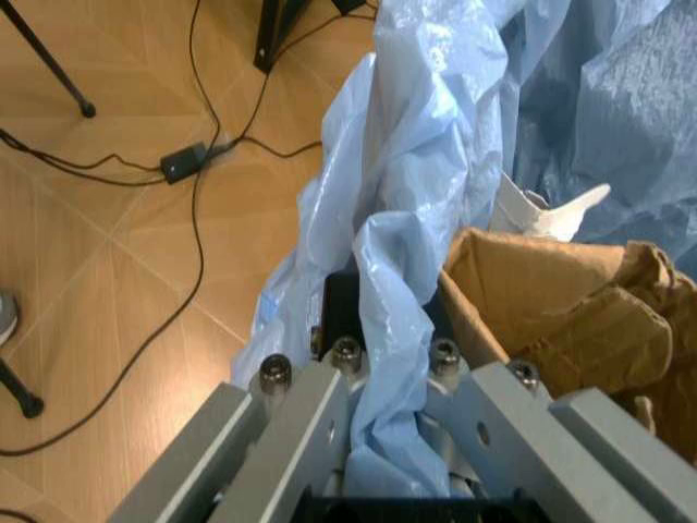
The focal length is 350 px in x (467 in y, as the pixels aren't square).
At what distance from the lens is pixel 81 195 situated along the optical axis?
86.8cm

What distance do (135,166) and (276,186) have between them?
379 millimetres

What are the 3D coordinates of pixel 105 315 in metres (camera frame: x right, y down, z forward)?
(-0.557, 0.087, 0.802)

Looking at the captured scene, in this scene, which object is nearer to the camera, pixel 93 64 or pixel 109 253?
pixel 109 253

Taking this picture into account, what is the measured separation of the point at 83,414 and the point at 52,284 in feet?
0.775

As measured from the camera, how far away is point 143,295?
845 millimetres

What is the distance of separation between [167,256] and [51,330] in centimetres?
25.9

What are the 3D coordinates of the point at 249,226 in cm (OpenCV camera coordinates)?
(-27.9, -8.3, 100.6)

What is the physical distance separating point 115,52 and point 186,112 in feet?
0.794

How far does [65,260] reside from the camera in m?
0.810

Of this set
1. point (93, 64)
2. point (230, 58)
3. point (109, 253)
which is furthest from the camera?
point (230, 58)

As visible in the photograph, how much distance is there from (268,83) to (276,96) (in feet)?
0.149

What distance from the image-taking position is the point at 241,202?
102.0 centimetres

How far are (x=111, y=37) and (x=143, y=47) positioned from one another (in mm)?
85

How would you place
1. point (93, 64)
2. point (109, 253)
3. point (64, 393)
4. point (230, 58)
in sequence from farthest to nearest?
point (230, 58), point (93, 64), point (109, 253), point (64, 393)

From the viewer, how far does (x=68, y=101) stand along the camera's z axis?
3.064ft

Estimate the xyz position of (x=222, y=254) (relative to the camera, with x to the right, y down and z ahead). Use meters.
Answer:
(-0.337, -0.021, 0.949)

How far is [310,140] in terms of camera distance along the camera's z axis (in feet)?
3.898

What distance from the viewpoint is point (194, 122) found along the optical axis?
105.0 centimetres

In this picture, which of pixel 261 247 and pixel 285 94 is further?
pixel 285 94

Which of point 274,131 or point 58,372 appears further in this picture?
point 274,131

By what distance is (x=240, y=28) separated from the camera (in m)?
1.239

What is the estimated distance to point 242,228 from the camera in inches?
39.15
